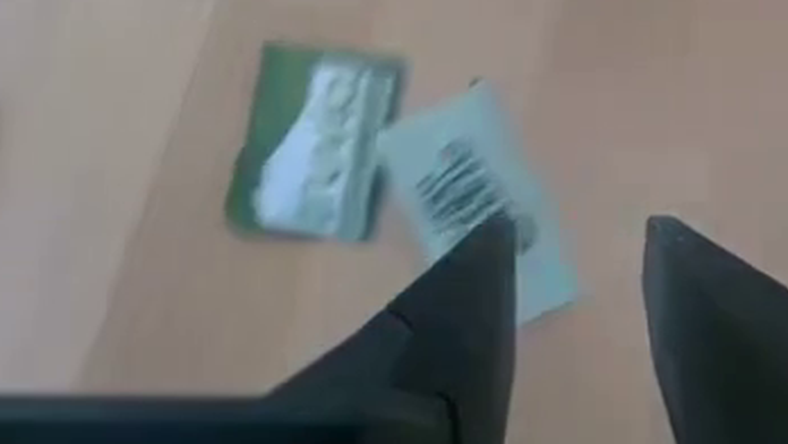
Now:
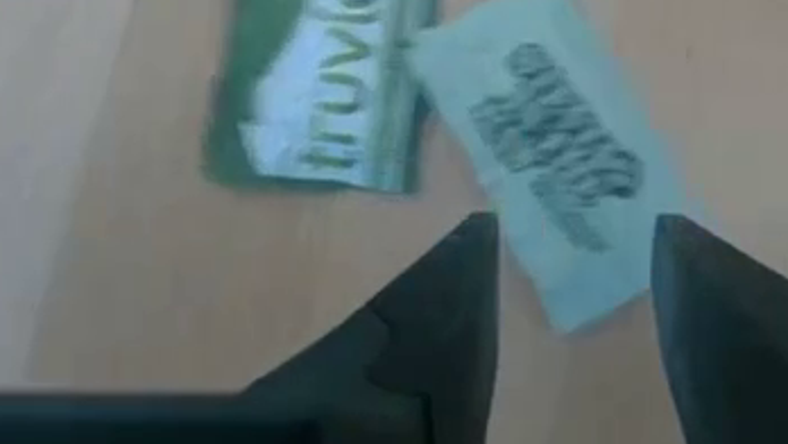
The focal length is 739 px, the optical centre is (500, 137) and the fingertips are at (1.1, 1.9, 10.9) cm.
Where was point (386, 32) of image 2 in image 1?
[357, 128]
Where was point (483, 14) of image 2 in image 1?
[428, 116]
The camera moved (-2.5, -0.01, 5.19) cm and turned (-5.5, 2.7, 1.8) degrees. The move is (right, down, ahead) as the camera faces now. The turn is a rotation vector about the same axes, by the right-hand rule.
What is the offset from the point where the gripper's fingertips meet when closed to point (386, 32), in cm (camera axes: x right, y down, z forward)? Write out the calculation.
Match in image 1: (357, 128)
Lens distortion: small
Without the rotation = (357, 128) rotated by (5.5, -2.7, -1.8) degrees = (318, 61)
Parallax in x = 318 − 386 = -68 px
Pixels from centre = 318 − 500 = -182 px
Depth = (focal length × move right − pixels from centre × move ahead) ÷ parallax = (739 × (-2.5) − (-182) × 5.19) ÷ (-68) = (-1847.5 − (-944.58)) ÷ (-68) = -902.92 ÷ (-68) = 13.3 cm
Right of the camera = (x − centre x) × depth ÷ focal length = (386 − 500) × 13.3 ÷ 739 = -2.1 cm
Down from the camera = (y − centre y) × depth ÷ focal length = (32 − 137) × 13.3 ÷ 739 = -1.9 cm
Offset = (right, down, depth) − fingertips = (-2.1, -1.9, 13.3) − (1.1, 1.9, 10.9) = (-3.2, -3.8, 2.4) cm
Between the fingers? no
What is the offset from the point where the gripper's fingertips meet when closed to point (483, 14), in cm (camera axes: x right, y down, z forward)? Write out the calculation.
Match in image 1: (428, 116)
Lens distortion: small
Without the rotation = (428, 116) rotated by (5.5, -2.7, -1.8) degrees = (390, 47)
Parallax in x = 390 − 483 = -93 px
Pixels from centre = 390 − 500 = -110 px
Depth = (focal length × move right − pixels from centre × move ahead) ÷ parallax = (739 × (-2.5) − (-110) × 5.19) ÷ (-93) = (-1847.5 − (-570.9)) ÷ (-93) = -1276.6 ÷ (-93) = 13.7 cm
Right of the camera = (x − centre x) × depth ÷ focal length = (483 − 500) × 13.7 ÷ 739 = -0.3 cm
Down from the camera = (y − centre y) × depth ÷ focal length = (14 − 137) × 13.7 ÷ 739 = -2.3 cm
Offset = (right, down, depth) − fingertips = (-0.3, -2.3, 13.7) − (1.1, 1.9, 10.9) = (-1.4, -4.2, 2.8) cm
Between the fingers? no
